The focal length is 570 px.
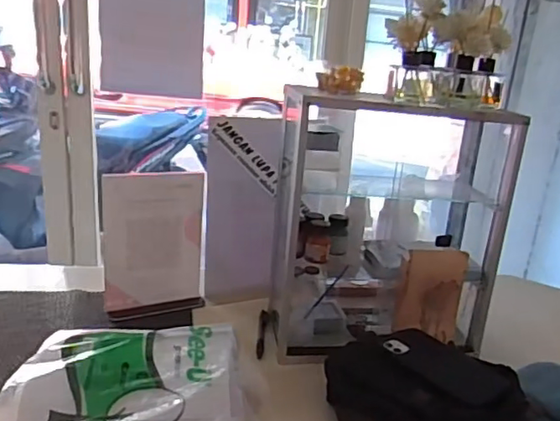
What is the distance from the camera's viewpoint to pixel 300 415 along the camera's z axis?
657 millimetres

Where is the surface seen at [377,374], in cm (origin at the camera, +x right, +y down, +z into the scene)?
(11.5, 19.2, 64.8)

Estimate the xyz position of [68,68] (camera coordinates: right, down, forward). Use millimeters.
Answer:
(-560, -375, 1640)

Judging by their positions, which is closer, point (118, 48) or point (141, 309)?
point (141, 309)

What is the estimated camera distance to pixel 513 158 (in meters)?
0.727

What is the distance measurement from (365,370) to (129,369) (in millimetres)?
263

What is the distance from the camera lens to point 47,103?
1.671 m

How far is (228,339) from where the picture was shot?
0.641 metres

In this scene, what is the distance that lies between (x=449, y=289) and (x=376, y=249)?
14.4 centimetres

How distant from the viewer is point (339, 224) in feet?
2.786

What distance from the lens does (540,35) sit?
89.36 inches

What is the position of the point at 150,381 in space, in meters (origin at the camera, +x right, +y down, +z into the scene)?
(-0.125, 0.169, 0.566)

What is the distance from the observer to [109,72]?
5.561ft

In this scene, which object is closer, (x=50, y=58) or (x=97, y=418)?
(x=97, y=418)

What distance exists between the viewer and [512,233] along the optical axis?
7.787 ft

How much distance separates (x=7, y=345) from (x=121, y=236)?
0.201m

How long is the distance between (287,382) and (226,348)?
0.453 feet

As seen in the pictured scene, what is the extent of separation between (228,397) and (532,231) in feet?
6.595

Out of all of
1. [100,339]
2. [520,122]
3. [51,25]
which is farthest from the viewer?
[51,25]

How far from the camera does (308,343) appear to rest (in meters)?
0.791

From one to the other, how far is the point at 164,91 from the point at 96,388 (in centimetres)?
128.7

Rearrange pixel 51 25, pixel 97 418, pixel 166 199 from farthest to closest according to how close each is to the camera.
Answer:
pixel 51 25 → pixel 166 199 → pixel 97 418

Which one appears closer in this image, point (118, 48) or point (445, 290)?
point (445, 290)
